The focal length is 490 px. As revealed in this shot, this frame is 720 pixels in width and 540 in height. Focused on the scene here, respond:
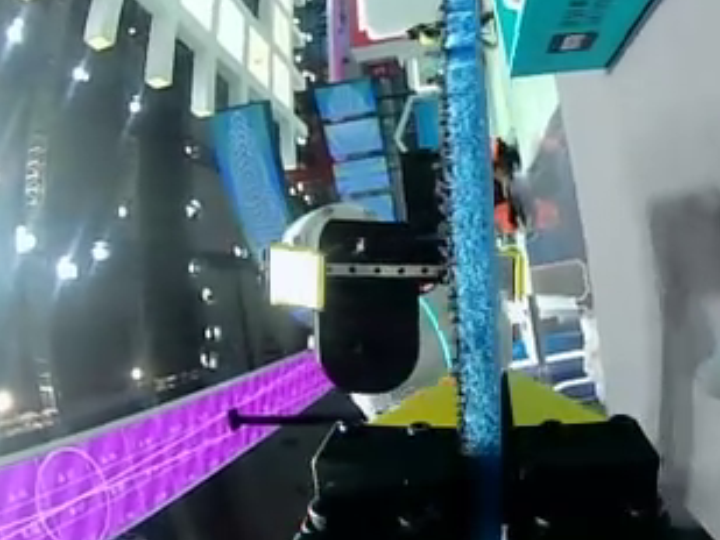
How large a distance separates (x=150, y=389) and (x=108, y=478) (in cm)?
149.1

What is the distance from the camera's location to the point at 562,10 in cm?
40.1

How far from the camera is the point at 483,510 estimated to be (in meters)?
0.086

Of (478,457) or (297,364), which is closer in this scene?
(478,457)

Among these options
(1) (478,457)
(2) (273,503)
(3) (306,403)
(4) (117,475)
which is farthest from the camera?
(3) (306,403)

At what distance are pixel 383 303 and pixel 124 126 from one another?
680.3 cm

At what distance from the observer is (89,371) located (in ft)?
17.675

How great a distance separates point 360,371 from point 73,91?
6.421 m

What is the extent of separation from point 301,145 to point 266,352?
3.699 meters

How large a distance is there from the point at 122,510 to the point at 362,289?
6.594 meters

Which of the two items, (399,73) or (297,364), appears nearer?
(399,73)

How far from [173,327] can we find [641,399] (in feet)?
22.912

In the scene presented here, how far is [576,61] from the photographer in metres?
0.534

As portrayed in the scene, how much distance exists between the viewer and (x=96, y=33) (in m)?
5.150

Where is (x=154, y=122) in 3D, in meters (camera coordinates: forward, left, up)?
(6.505, 3.062, 1.960)

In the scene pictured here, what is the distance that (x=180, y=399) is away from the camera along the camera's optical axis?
6819 mm

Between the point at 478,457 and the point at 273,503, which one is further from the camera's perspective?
the point at 273,503

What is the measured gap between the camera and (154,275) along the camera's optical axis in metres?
6.563

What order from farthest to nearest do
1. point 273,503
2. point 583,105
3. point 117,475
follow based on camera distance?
1. point 273,503
2. point 117,475
3. point 583,105

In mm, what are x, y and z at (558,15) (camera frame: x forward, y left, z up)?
(412, -188, 253)

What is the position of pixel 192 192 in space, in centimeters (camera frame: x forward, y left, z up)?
(725.4, 262.1, 109.5)

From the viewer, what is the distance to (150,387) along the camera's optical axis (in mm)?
6307

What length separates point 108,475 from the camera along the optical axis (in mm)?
5161
